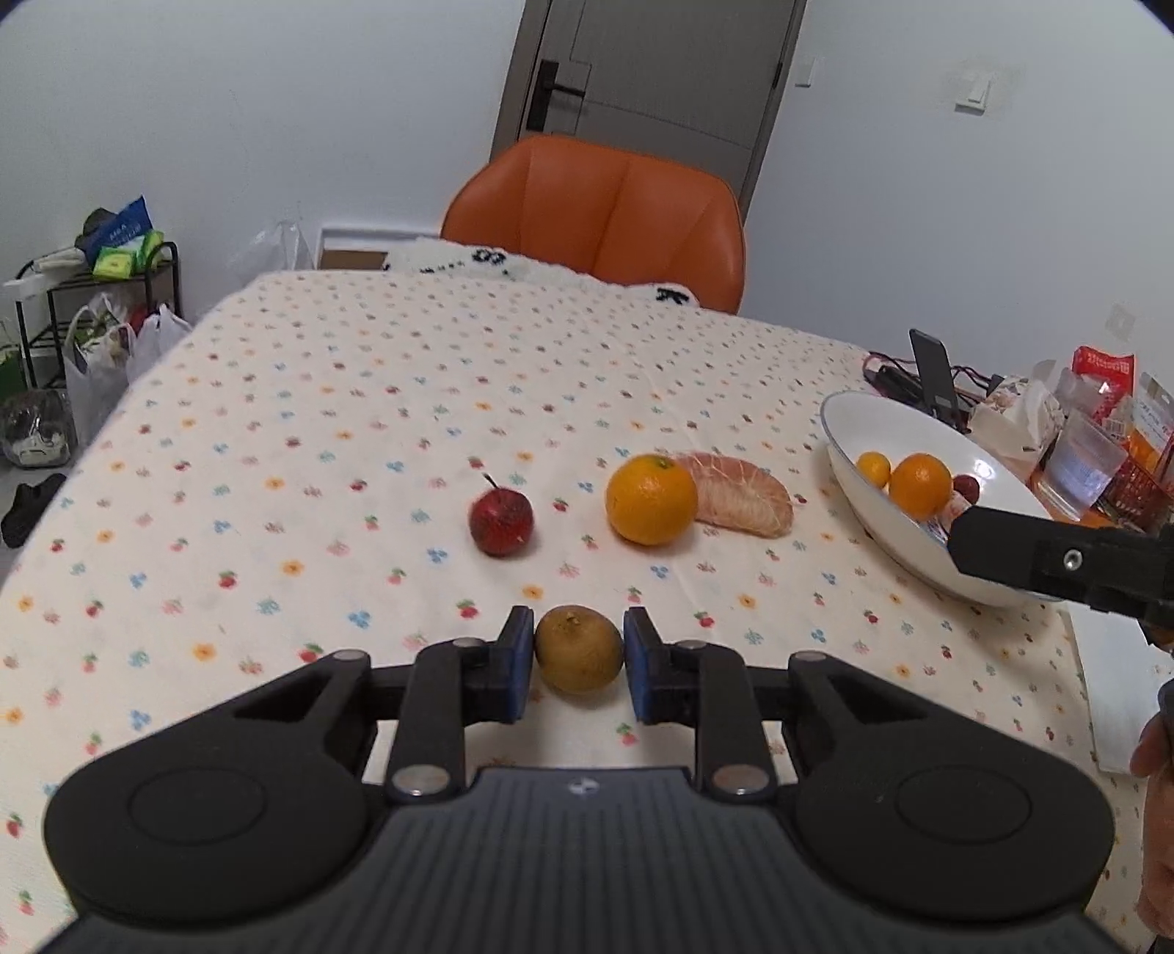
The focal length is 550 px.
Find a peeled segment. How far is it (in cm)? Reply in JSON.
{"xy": [742, 496], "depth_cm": 25.3}
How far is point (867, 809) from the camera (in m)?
0.05
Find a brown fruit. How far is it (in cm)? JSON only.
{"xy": [578, 659], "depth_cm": 13.9}
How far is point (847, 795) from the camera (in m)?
0.05
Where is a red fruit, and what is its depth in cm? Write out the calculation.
Pixel: (501, 522)
Opposite edges: (488, 555), (514, 489)
Apparent size = sqrt((514 - 488)**2 + (555 - 489)**2) = 71 px
Actual size ~ 2.7 cm
Distance = focal length * actual size / apparent size = 550 * 2.7 / 71 = 20.9 cm
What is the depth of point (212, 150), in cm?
112.7
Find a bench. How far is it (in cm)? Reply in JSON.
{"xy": [309, 441], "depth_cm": 23.7}
